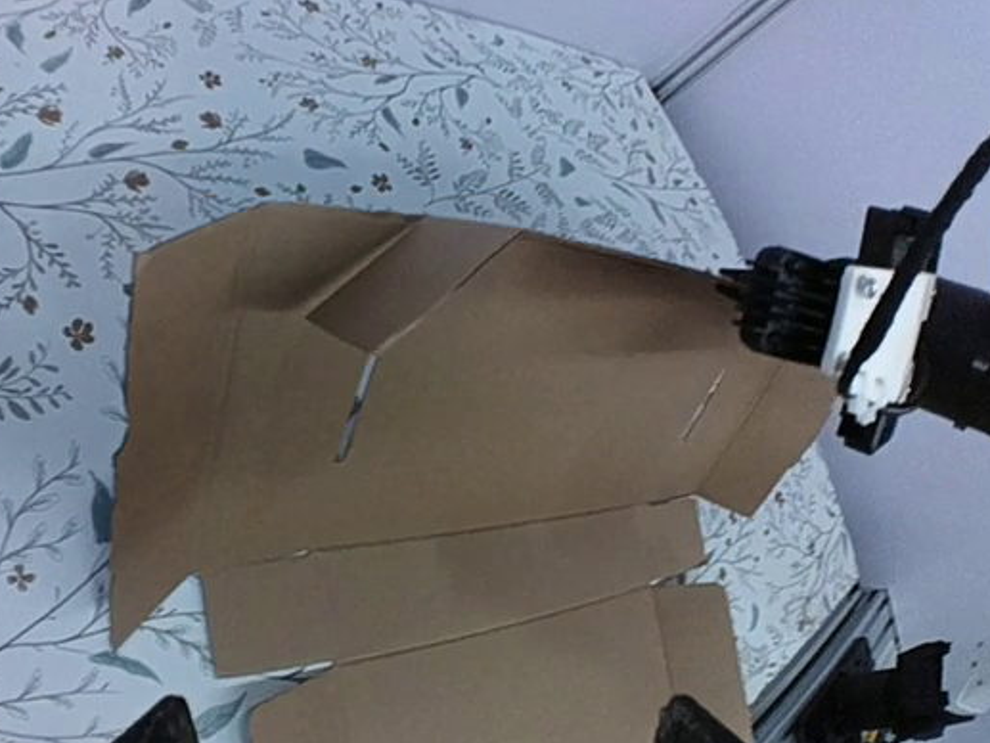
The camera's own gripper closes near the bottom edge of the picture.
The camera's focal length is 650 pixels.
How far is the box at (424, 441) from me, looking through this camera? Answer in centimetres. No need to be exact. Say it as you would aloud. thirty-one centimetres
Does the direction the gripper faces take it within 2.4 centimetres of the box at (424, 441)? no
